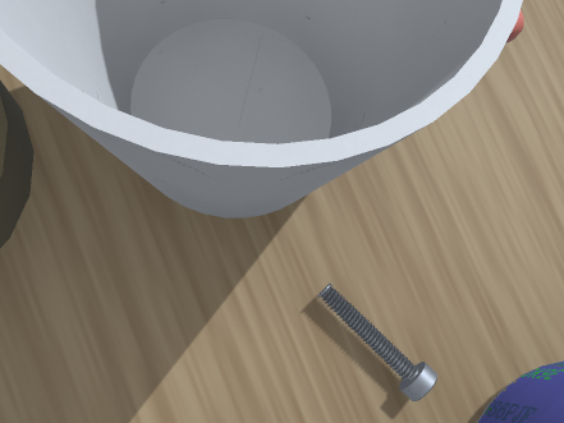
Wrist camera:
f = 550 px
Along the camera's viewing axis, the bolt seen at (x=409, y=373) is 13.5 centimeters out.
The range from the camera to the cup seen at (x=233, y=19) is 15.5 centimeters.
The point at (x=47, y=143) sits 14.5 centimeters from the camera.
